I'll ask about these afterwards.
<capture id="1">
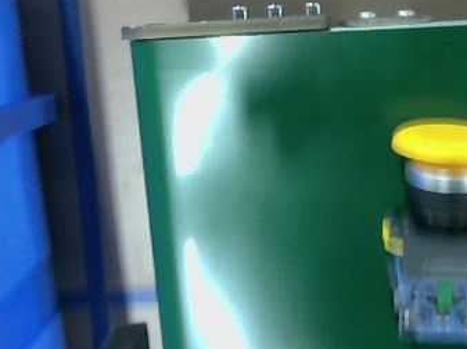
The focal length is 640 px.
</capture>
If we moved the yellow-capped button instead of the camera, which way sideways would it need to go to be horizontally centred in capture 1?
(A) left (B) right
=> A
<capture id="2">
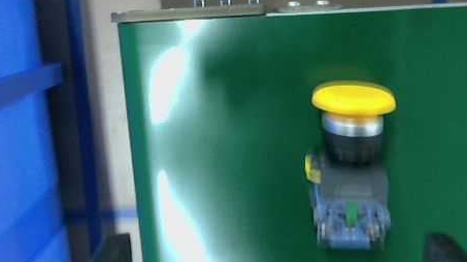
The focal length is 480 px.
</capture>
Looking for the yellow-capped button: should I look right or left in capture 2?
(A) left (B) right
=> B
